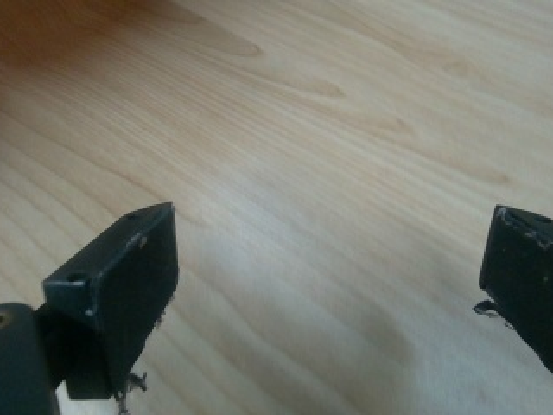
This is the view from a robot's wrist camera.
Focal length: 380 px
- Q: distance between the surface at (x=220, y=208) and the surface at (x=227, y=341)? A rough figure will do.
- 50 millimetres
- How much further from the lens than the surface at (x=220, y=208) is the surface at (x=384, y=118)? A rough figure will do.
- 30 millimetres
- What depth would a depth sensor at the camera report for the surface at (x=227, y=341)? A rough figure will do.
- 118 millimetres
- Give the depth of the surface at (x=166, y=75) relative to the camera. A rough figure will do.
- 183 millimetres
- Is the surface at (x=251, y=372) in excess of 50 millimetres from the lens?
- yes
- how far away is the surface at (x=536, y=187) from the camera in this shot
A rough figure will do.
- 157 millimetres
